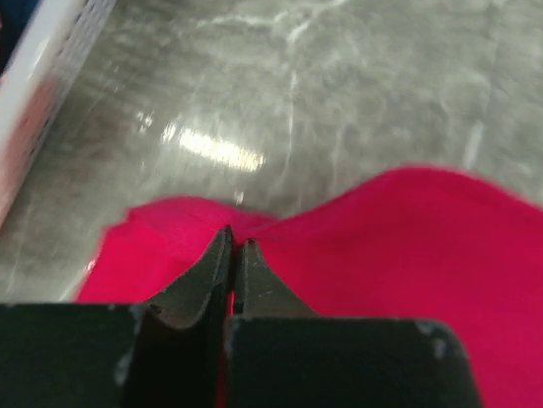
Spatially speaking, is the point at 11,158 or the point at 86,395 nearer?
the point at 86,395

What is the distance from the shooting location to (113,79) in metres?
0.261

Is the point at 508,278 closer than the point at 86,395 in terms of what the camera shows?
No

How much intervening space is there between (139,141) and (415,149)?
190 mm

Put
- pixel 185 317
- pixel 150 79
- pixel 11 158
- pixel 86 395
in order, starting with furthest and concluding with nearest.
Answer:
pixel 150 79
pixel 11 158
pixel 185 317
pixel 86 395

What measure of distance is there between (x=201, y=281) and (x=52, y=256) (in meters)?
0.223

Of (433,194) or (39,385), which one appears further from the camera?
(433,194)

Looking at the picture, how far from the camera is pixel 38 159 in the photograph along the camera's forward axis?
264mm

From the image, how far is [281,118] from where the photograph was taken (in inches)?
10.43

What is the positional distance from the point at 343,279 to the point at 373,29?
0.560 ft

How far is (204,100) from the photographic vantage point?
263 mm

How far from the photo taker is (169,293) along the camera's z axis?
0.086 meters

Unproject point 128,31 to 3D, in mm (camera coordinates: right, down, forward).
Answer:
(-99, -120, 259)

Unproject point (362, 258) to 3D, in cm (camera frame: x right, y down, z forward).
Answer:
(6.1, 3.6, 26.4)

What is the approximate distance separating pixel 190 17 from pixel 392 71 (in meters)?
0.144

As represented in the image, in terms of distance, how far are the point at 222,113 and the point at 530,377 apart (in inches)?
11.03

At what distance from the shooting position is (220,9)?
25.9cm

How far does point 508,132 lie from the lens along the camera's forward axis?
268 mm

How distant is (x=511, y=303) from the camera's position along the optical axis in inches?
10.63

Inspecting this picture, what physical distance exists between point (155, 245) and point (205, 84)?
0.375 feet

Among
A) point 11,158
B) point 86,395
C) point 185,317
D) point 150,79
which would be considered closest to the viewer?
point 86,395

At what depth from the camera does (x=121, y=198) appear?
10.49 inches

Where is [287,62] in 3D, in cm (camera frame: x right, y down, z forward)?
(1.1, -9.7, 26.3)
